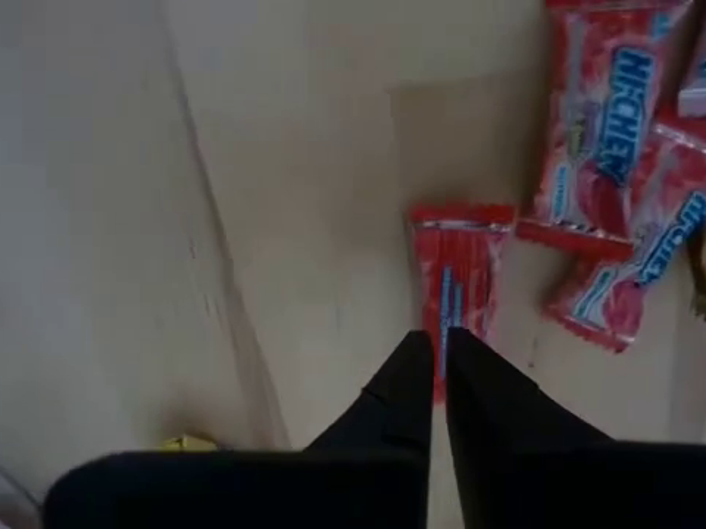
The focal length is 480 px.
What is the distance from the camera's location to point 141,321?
13.7 centimetres

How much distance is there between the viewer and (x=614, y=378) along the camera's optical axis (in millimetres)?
143

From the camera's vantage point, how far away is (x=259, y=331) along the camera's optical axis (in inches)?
5.42

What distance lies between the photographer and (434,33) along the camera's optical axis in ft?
0.339

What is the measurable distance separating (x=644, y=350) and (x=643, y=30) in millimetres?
91

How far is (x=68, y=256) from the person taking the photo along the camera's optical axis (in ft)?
0.423

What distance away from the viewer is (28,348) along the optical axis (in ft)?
0.466

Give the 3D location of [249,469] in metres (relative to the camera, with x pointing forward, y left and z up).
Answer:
(0.036, 0.008, -0.015)

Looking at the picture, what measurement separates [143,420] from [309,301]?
6.9 cm

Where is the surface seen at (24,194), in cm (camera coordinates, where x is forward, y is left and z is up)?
(12.2, 8.1, 1.7)

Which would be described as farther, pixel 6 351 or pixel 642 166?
pixel 6 351

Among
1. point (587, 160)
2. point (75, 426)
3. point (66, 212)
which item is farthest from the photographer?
point (75, 426)

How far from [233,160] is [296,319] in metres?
0.046

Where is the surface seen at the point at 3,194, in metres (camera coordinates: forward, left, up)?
(0.122, 0.086, 0.017)

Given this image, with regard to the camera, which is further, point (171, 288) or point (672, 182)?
point (171, 288)

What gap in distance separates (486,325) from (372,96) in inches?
2.60

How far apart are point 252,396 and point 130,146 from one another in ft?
0.258

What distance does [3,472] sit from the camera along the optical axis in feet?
0.537

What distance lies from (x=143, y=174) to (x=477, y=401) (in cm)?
9.5

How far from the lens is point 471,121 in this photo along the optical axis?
0.365ft

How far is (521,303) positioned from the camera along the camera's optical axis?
13.2 cm

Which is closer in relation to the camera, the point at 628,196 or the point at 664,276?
the point at 628,196

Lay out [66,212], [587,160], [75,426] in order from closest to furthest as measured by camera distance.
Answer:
[587,160], [66,212], [75,426]
